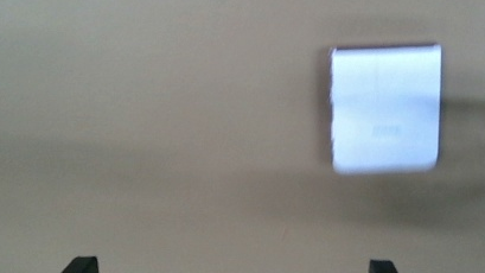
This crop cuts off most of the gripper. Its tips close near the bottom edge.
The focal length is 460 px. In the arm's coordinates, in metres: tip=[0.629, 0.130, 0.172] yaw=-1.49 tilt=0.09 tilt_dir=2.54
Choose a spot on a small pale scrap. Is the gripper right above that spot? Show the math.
Small pale scrap: pixel (385, 87)
Spot straight below the gripper: (264, 142)
Gap right in the image ≈ 0.084 m
Gap up in the image ≈ 0.041 m
Image right, in the arm's axes = (cos(yaw), sin(yaw)) = (cos(-1.49), sin(-1.49)) = (0.081, -0.997)
Image up, in the arm's axes = (-sin(yaw), cos(yaw)) = (0.997, 0.081)
Move = gap right · image right + gap up · image up = 0.084 · (0.081, -0.997) + 0.041 · (0.997, 0.081) = (0.048, -0.080) m
Target = tip + move = (0.629, 0.130) + (0.048, -0.080) = (0.677, 0.050) m
Distance to move = √(0.048² + (-0.080)²) = 0.093 m
Lined up (within 0.02 m)? 0.093 ≥ 0.02, so no
